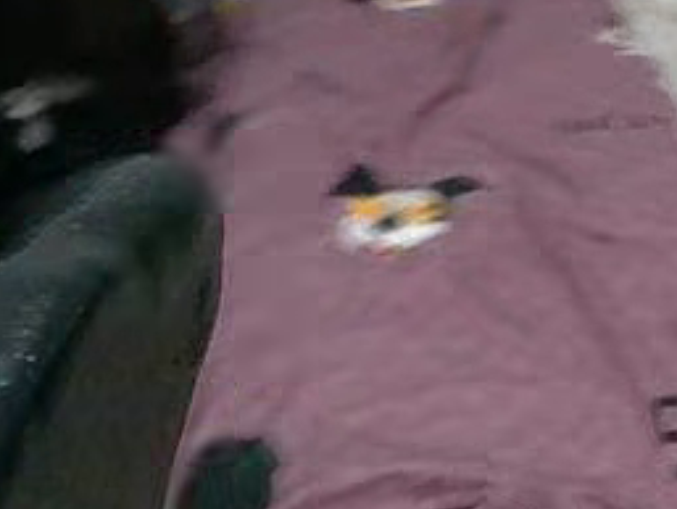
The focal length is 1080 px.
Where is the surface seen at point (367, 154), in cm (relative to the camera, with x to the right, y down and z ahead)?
(2.8, -9.4, 101.4)

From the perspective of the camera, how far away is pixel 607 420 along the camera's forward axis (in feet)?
2.194

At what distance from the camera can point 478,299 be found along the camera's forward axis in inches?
31.88

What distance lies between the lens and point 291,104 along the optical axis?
111.2 cm

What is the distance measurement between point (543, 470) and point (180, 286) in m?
0.583

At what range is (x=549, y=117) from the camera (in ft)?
3.247

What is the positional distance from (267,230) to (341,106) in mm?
192

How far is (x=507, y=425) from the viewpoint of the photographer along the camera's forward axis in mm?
688

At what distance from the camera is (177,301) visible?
9.3 cm

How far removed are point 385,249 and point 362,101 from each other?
25.1 centimetres

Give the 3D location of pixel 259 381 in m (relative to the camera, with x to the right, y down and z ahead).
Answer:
(-0.055, 0.090, 0.799)

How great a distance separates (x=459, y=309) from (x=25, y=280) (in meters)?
0.735

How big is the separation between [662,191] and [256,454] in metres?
0.383

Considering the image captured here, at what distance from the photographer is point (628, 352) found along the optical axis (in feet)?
2.342

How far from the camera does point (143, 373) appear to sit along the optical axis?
86mm

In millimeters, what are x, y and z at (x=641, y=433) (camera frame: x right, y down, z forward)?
(185, 110, 650)

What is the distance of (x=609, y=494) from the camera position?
1.882 feet
